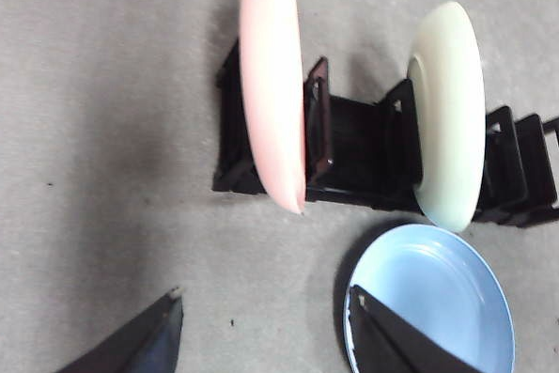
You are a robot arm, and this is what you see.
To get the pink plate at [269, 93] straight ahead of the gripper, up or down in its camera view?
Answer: Up
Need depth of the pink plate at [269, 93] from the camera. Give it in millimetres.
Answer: Approx. 247 millimetres
